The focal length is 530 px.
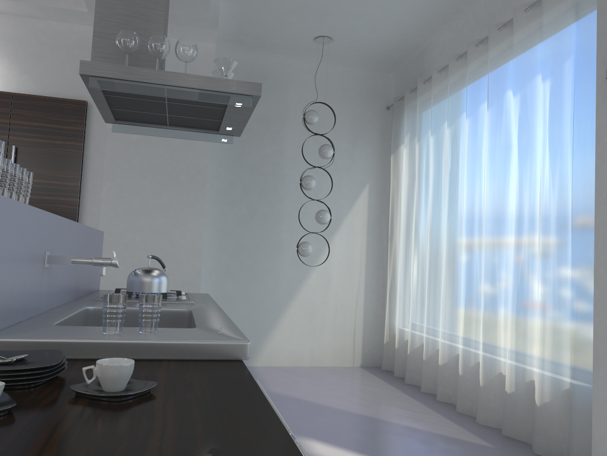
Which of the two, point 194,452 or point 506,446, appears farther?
point 506,446

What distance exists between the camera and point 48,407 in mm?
997

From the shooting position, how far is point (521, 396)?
3.61 meters

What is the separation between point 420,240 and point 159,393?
4.38 m

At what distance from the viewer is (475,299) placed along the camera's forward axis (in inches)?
168

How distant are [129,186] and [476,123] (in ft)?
10.2

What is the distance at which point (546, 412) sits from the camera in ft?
10.9

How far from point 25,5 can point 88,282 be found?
9.15 feet

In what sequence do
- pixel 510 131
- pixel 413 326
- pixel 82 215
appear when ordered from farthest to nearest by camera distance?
pixel 413 326 > pixel 82 215 > pixel 510 131

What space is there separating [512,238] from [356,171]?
8.74ft

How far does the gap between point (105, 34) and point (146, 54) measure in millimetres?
239

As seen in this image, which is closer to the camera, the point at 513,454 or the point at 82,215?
the point at 513,454

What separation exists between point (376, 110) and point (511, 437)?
3.96 meters

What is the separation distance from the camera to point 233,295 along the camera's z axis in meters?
5.80

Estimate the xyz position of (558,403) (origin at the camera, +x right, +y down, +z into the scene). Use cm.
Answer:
(159, 110, 329)

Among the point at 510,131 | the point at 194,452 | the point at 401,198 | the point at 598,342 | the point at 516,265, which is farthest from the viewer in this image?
the point at 401,198

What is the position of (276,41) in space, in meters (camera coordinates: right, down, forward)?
(-0.29, -1.99, 5.61)

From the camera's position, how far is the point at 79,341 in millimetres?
1466

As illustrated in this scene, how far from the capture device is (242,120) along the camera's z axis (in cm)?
332

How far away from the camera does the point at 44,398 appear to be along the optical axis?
1056mm

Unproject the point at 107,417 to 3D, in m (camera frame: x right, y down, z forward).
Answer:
(-0.36, 0.34, 0.95)

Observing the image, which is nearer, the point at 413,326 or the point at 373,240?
the point at 413,326

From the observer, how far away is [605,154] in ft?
9.59
